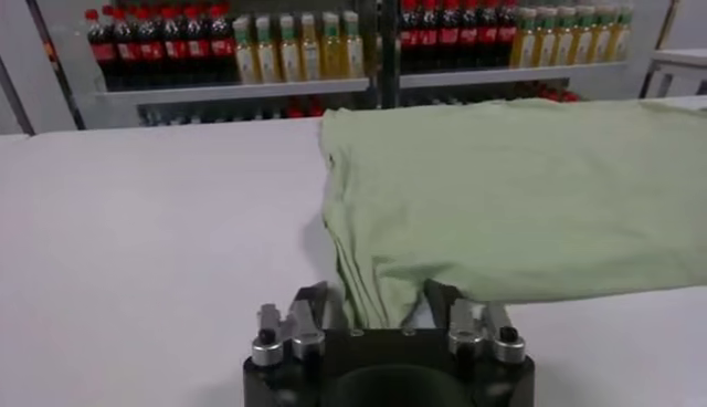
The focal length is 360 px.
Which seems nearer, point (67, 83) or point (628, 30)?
point (67, 83)

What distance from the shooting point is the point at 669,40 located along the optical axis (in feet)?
3.956

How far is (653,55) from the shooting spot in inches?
48.48

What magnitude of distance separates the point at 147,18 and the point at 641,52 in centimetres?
166.5

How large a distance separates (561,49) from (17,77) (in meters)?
2.350

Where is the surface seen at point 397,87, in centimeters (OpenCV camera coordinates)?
(13.9, -38.8, 120.1)

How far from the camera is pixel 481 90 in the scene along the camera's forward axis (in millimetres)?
1344

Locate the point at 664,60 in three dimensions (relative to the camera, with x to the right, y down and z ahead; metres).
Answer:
(1.018, -0.476, 1.181)

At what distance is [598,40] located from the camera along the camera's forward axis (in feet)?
4.095

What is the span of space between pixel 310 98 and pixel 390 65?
29.2 centimetres

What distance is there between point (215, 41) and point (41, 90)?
1.253 meters

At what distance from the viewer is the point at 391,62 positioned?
115.0 centimetres

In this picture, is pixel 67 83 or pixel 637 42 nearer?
pixel 67 83

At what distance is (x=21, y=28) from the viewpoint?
1.585 metres

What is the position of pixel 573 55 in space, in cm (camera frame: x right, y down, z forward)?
(77.8, -53.1, 127.7)

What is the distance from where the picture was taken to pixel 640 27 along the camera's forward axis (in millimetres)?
1285

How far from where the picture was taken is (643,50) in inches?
50.63

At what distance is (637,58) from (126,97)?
1.781 meters

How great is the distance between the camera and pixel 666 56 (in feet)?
3.853

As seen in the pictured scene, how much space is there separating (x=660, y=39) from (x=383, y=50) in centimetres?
92.1
